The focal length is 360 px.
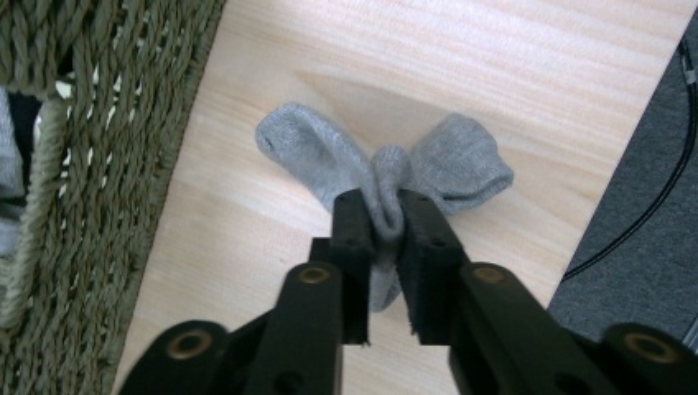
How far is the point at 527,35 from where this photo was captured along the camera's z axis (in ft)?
0.496

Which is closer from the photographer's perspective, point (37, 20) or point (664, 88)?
point (37, 20)

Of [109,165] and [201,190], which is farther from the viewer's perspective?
[201,190]

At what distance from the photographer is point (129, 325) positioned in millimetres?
198

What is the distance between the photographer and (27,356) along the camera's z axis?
136mm

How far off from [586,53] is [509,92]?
1.34 inches

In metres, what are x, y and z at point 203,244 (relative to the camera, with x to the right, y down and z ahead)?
(-0.076, 0.025, 0.186)

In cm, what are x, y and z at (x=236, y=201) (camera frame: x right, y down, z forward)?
(-5.7, 0.2, 18.1)

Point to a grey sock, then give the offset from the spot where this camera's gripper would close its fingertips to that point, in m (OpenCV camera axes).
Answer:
[387, 173], offset (0.004, -0.014, 0.004)

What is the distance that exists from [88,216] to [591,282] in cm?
95.3

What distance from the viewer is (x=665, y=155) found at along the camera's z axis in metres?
0.744

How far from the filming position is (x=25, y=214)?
11.7cm

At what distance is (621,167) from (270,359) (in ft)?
3.060

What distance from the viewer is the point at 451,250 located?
0.077 metres

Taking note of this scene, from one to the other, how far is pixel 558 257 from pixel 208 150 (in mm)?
173

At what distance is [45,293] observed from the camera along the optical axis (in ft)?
0.435

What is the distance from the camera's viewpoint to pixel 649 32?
14.4cm

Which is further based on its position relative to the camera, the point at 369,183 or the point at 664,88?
the point at 664,88
